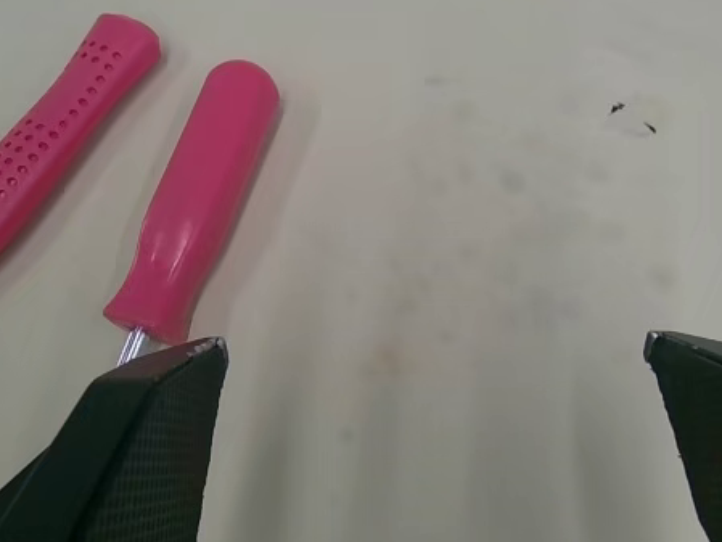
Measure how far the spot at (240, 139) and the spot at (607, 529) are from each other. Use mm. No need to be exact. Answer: 139 mm
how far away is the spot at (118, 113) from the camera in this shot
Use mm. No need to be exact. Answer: 208 mm
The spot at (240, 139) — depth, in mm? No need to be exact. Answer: 181 mm
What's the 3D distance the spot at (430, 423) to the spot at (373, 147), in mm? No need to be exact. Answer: 87 mm
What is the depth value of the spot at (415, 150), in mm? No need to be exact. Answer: 194 mm
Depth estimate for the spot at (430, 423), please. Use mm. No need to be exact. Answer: 156 mm
